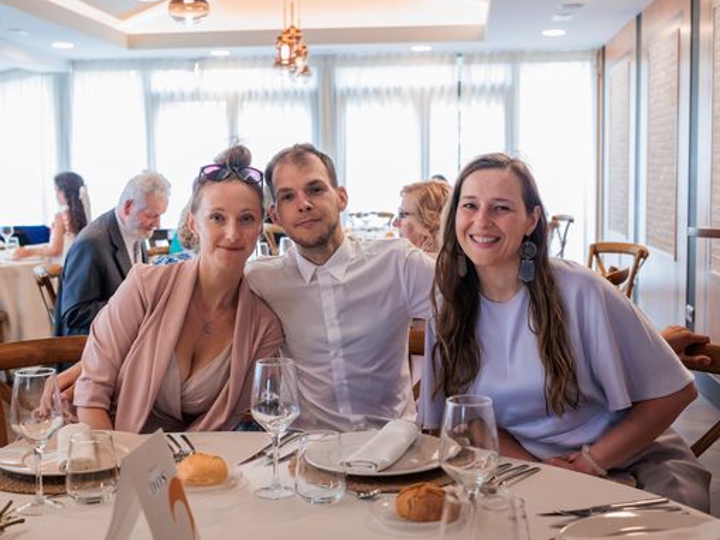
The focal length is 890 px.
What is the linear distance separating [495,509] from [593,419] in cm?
123

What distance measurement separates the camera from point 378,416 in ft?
8.33

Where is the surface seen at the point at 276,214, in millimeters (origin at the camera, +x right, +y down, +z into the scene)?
(-237, -159, 2528)

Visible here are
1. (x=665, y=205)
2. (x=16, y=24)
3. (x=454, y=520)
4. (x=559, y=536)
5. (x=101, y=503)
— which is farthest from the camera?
(x=16, y=24)

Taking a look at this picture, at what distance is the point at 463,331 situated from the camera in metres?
2.11

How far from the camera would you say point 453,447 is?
128cm

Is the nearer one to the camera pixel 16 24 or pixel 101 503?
pixel 101 503

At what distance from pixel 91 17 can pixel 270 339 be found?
871cm

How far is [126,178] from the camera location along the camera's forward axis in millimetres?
11962

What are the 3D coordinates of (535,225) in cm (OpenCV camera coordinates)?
(43, -11, 217)

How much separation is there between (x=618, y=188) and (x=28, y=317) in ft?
20.5

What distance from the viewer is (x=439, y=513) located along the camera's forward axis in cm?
135

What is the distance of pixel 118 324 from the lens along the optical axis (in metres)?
2.20

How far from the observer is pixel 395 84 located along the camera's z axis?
11473 mm

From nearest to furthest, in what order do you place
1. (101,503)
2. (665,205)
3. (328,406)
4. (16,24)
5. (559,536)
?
(559,536), (101,503), (328,406), (665,205), (16,24)

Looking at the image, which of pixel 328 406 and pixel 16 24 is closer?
pixel 328 406

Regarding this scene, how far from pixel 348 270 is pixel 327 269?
64mm

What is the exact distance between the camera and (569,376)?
2009mm

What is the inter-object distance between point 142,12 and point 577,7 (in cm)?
531

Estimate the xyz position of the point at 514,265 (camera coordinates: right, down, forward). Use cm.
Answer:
(37, -1, 215)

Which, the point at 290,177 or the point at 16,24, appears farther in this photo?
the point at 16,24

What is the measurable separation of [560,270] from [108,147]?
35.2ft

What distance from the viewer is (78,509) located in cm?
144
